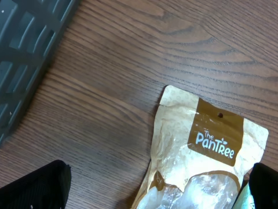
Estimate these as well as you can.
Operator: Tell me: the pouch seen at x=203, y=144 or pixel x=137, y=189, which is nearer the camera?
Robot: the pouch seen at x=203, y=144
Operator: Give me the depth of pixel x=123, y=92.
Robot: 23.5 cm
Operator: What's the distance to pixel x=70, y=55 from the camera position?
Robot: 23.1 cm
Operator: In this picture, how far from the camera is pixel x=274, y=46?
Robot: 22.9 cm
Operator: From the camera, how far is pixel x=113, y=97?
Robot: 23.5 cm
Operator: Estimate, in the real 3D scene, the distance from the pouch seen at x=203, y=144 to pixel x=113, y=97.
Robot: 12.1 cm
